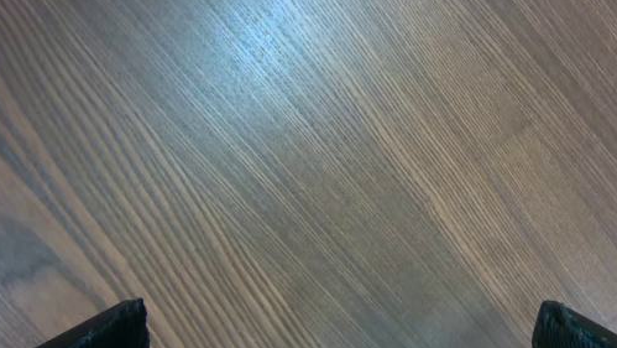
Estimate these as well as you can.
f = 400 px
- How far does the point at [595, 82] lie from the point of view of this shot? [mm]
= 281
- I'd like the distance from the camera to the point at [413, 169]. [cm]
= 28.6
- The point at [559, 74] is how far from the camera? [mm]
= 281
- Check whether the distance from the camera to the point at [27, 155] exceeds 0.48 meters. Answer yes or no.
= No
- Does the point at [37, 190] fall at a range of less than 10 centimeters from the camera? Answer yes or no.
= No
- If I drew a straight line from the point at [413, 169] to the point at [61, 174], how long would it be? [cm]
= 24.8
